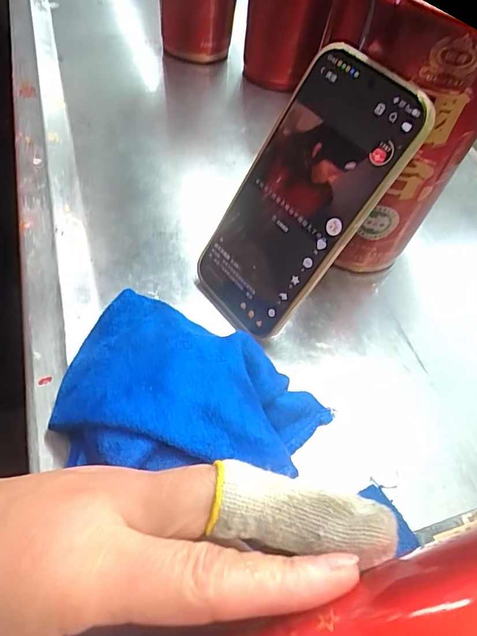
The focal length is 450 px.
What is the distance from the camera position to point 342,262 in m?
0.32

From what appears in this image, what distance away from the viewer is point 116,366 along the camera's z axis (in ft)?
0.76

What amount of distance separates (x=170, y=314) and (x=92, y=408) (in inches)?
2.86

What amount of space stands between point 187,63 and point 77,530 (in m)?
0.46

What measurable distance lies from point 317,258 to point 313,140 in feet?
0.20

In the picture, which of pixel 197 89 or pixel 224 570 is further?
pixel 197 89

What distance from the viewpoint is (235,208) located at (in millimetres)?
284

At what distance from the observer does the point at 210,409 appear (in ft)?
0.71

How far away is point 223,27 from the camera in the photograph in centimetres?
58.4

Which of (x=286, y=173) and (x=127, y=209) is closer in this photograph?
(x=286, y=173)

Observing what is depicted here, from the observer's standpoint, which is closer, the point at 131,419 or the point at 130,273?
the point at 131,419

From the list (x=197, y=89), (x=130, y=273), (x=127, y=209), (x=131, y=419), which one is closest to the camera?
(x=131, y=419)

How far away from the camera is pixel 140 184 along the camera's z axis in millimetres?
361

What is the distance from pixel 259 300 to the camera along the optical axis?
279mm

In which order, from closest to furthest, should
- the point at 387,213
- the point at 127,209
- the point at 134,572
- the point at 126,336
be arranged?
1. the point at 134,572
2. the point at 126,336
3. the point at 387,213
4. the point at 127,209

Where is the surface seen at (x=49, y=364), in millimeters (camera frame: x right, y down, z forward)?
(-108, 27, 260)

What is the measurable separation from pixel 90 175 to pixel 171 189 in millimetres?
67

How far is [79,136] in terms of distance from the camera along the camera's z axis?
0.39 metres

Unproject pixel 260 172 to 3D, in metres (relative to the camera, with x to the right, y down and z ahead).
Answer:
(0.013, -0.086, 0.268)

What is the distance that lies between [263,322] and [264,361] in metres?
0.03

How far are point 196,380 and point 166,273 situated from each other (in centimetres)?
11.6

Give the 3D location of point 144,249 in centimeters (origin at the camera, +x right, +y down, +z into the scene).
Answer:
(-6.7, -4.9, 32.4)

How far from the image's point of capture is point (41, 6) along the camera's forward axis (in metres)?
0.55
